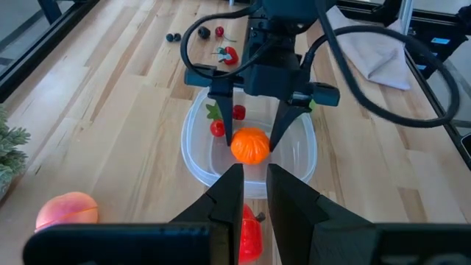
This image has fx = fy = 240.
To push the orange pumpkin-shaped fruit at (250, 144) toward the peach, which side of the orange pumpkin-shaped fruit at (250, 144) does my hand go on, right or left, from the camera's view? right
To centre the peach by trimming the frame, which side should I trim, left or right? right
